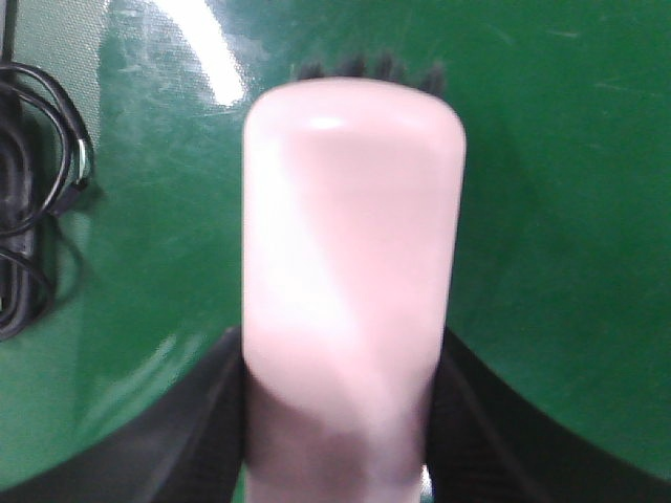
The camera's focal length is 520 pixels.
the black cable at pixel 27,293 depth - 220 mm.
